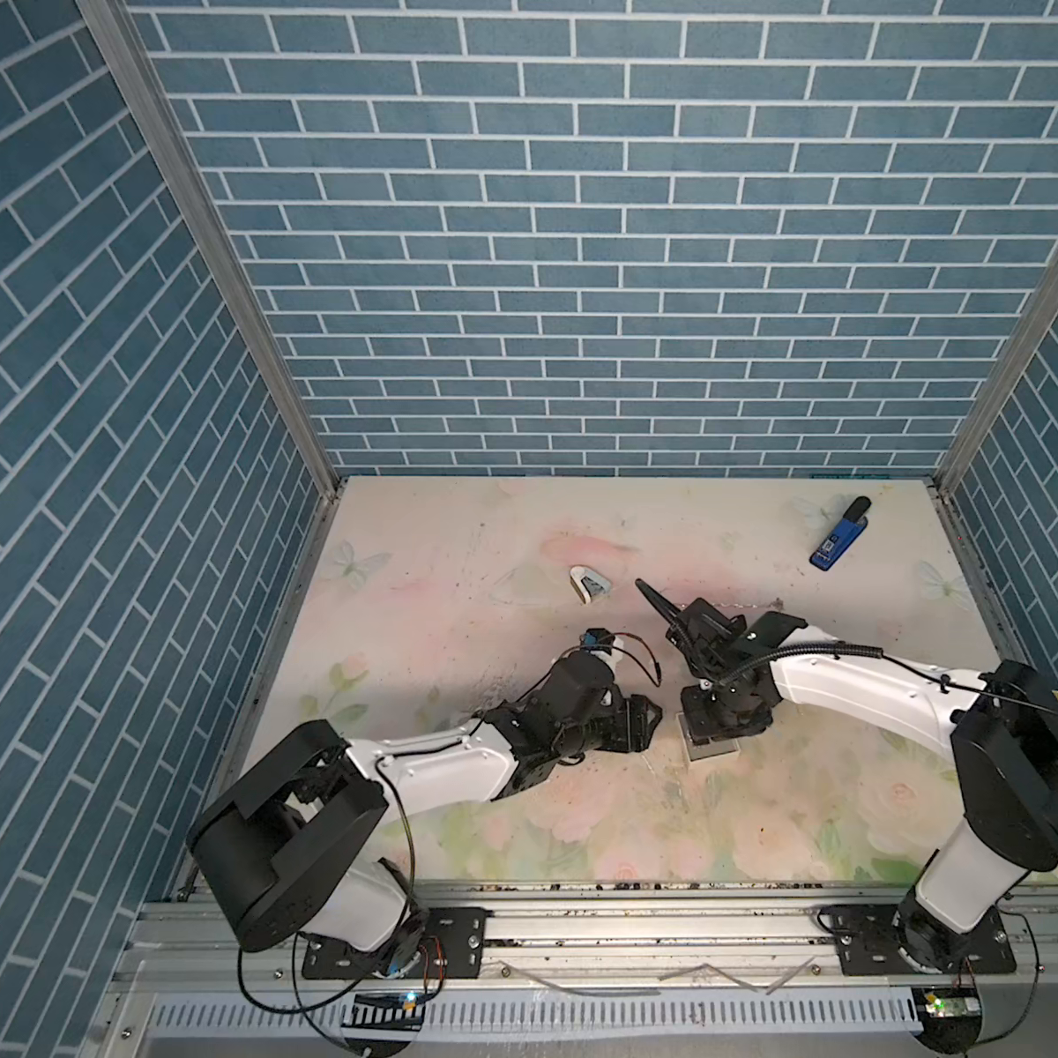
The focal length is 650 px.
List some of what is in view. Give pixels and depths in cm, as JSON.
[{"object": "blue black stapler", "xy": [832, 548], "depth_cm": 110.2}]
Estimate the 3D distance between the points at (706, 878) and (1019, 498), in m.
0.78
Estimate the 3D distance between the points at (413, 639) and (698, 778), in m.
0.48
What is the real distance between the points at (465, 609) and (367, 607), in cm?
16.2
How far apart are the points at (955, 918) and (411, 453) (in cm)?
107.1
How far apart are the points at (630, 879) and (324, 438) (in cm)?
91.3
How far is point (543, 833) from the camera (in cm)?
83.7
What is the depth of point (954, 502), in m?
1.28
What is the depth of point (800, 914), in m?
0.79
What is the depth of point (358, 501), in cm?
121.3
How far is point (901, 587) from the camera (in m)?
1.10
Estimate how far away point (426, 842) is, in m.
0.83
